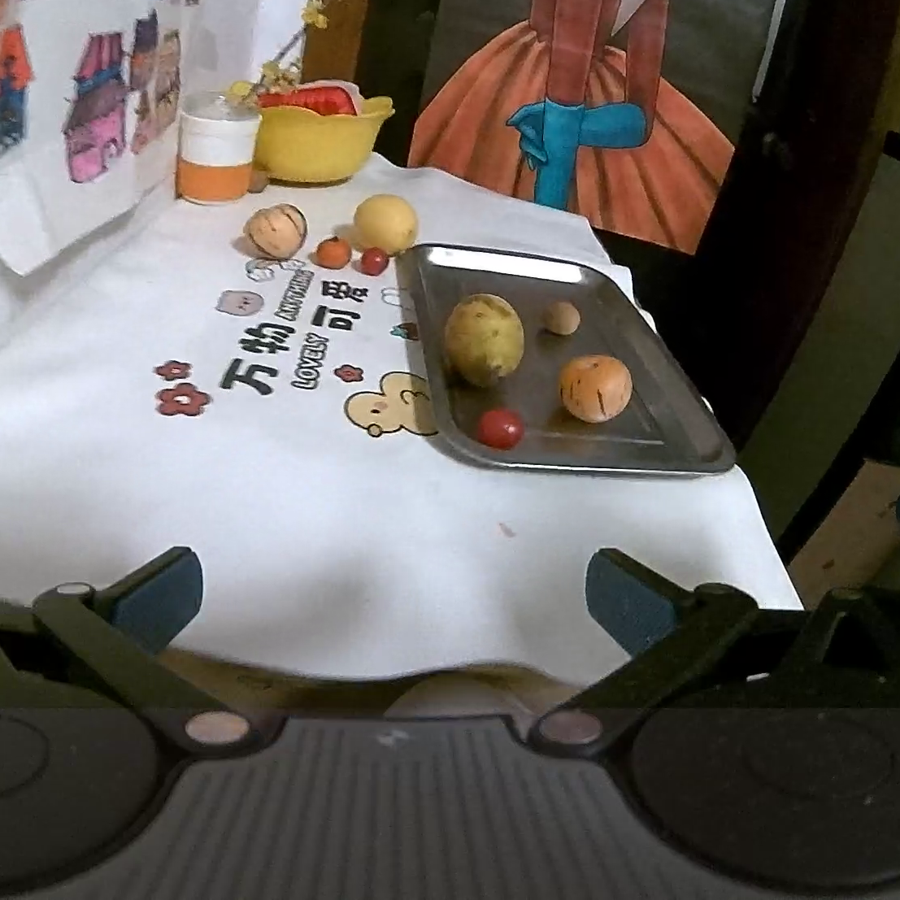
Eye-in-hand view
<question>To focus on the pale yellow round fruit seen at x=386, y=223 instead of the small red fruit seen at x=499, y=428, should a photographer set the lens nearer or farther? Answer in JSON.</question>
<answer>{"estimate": "farther"}</answer>
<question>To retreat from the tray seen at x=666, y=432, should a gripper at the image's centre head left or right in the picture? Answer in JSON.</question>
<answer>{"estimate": "left"}</answer>
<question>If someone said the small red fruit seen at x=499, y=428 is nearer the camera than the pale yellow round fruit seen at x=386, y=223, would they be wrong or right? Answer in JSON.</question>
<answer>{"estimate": "right"}</answer>
